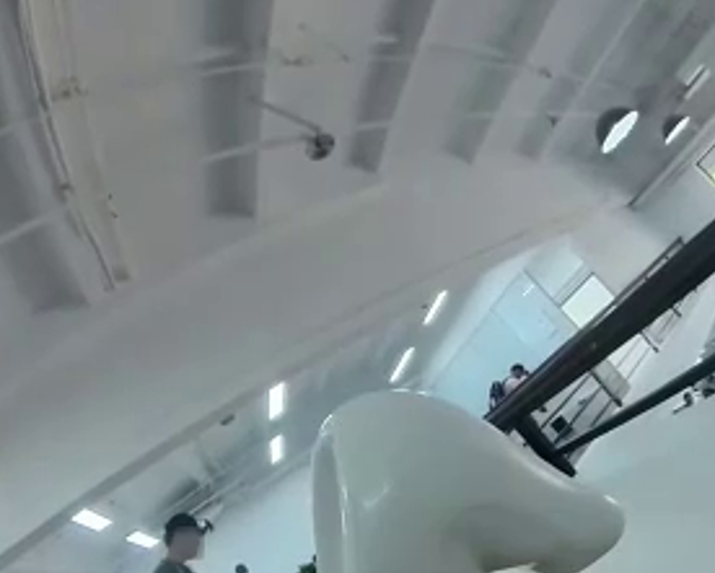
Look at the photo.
### How much more depth does pixel (667, 123) have than pixel (345, 211), in centimetres?
About 82cm.

### Checking: how far is pixel (685, 532) from my camera right now, in centimetres?
About 32cm.

### So how much further back is pixel (532, 94) than pixel (294, 159), then, in centimetres?
About 112cm.

### depth from camera for pixel (379, 270)
In centimetres, please.
About 377cm.

